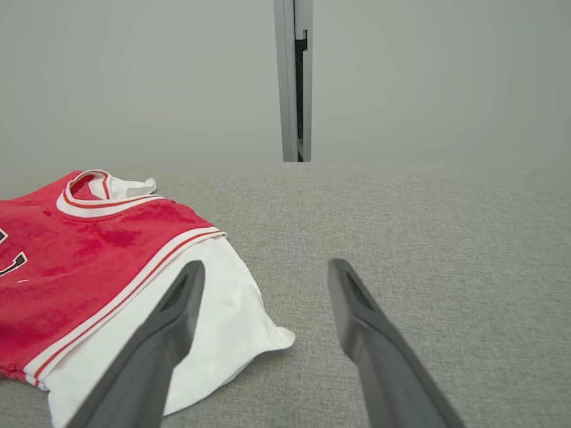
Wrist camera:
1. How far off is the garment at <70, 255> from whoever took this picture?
Around 231mm.
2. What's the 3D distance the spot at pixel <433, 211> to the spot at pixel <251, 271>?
The distance is about 185mm.
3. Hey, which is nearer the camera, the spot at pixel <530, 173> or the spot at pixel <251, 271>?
Should be the spot at pixel <251, 271>.
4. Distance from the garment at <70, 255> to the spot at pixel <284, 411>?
204mm
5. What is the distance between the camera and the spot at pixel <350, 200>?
Roughly 322mm from the viewpoint.
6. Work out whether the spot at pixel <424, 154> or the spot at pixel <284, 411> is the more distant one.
Farther: the spot at pixel <424, 154>
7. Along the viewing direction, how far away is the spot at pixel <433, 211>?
Its depth is about 299mm.
